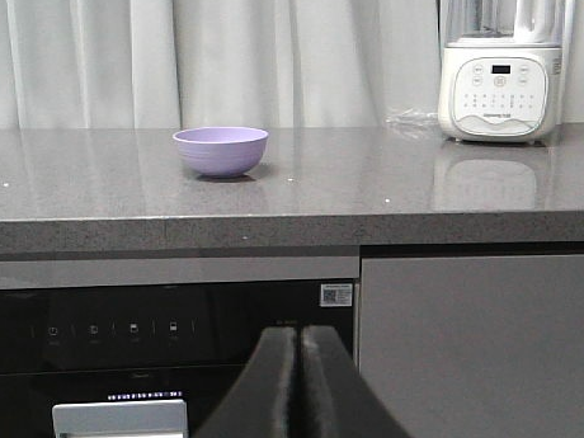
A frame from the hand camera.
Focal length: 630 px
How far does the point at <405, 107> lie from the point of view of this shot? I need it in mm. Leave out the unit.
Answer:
1344
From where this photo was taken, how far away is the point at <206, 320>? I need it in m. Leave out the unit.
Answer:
0.773
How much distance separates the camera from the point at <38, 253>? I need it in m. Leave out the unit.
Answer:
0.726
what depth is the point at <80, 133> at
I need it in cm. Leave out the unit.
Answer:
125.4
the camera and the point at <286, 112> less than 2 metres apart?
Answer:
yes
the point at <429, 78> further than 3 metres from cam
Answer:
no
